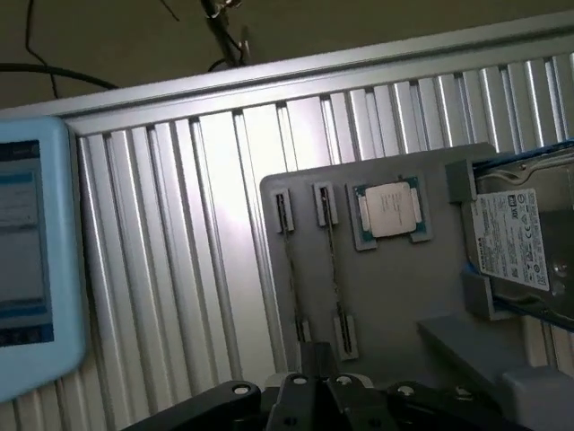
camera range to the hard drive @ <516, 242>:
0.230 metres.
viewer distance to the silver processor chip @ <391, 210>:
0.291 metres.
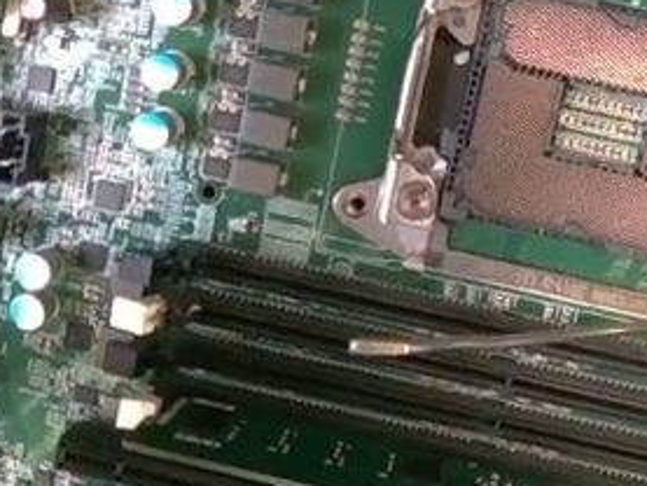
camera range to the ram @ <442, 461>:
0.201 metres.
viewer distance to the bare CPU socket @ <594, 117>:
0.188 metres.
